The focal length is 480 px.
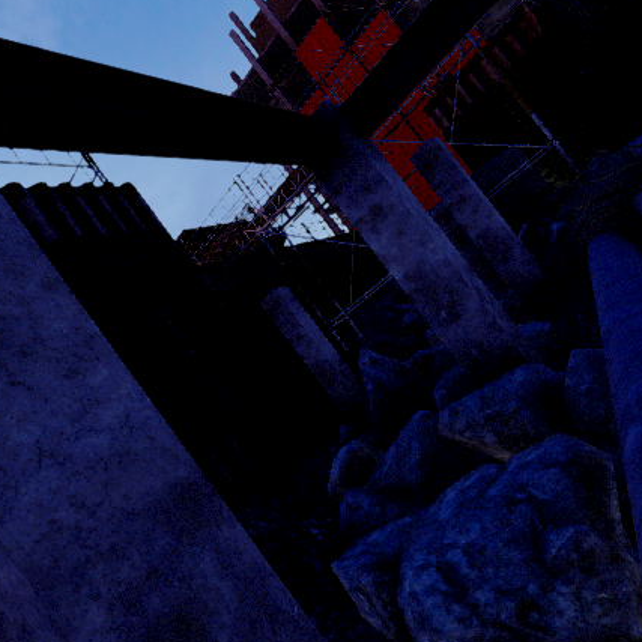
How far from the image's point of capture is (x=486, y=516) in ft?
9.07

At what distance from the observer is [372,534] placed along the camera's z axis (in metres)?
3.54

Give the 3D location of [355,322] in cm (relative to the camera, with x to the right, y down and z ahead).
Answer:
(149, 17, 2150)

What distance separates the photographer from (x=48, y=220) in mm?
8175

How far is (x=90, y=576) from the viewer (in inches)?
45.0

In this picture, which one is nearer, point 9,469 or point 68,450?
point 9,469

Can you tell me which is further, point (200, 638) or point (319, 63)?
point (319, 63)

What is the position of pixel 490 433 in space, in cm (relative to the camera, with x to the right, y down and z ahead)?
(149, 101, 426)

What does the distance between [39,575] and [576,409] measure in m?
4.22

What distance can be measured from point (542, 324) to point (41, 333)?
26.2 feet

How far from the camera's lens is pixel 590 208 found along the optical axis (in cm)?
1048

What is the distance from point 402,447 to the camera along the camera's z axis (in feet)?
17.8

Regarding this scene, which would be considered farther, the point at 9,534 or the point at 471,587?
the point at 471,587

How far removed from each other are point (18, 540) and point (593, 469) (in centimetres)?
287

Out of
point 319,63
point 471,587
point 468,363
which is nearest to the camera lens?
point 471,587

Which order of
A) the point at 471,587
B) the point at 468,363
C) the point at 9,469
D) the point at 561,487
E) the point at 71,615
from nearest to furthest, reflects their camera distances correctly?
1. the point at 71,615
2. the point at 9,469
3. the point at 471,587
4. the point at 561,487
5. the point at 468,363

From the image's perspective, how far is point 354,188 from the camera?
570 cm

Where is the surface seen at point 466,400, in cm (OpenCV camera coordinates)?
(135, 76, 451)

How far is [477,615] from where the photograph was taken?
247cm

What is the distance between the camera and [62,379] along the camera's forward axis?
1.41 meters

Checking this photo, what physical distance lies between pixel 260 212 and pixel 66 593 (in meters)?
16.0

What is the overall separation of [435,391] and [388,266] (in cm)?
251

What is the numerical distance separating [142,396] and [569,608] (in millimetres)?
2335
